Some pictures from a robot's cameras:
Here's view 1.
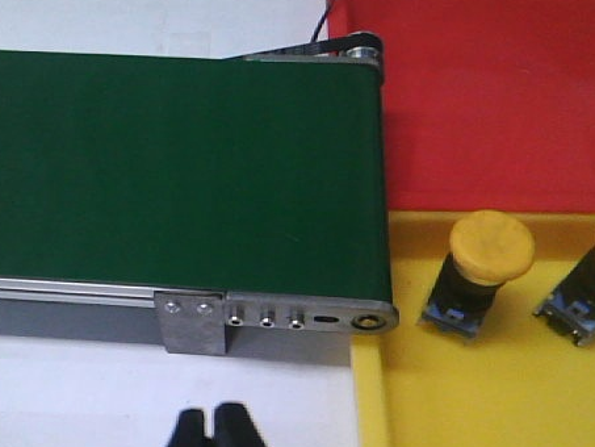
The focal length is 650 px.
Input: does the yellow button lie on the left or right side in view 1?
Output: right
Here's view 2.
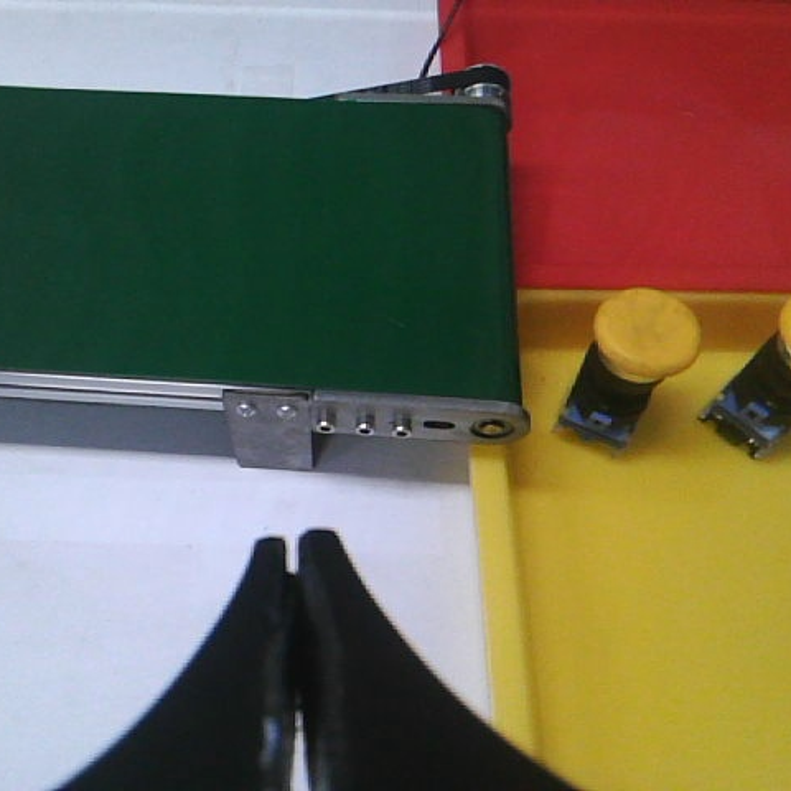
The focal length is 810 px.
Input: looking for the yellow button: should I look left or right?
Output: right
